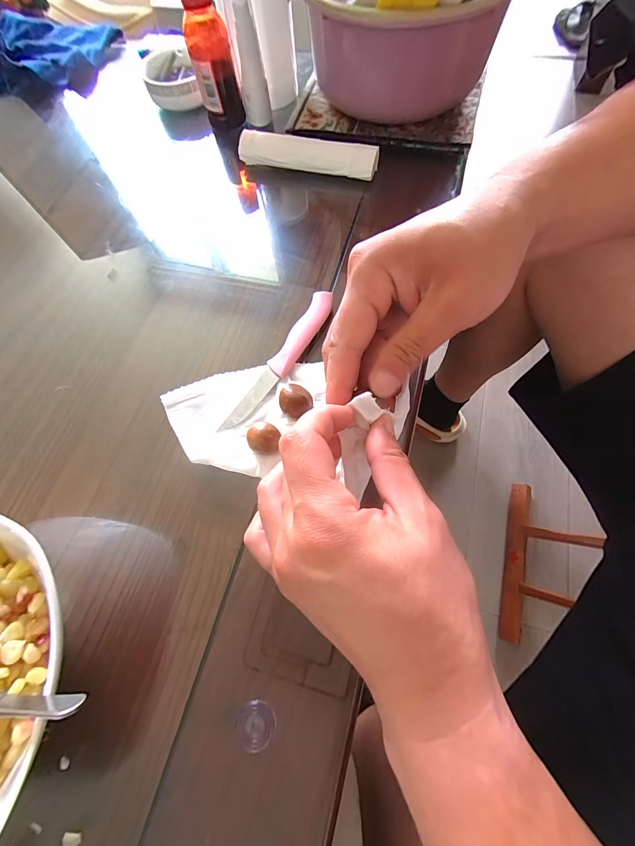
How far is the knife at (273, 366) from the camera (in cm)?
24.8
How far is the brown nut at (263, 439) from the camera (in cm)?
21.9
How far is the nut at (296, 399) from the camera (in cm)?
22.9
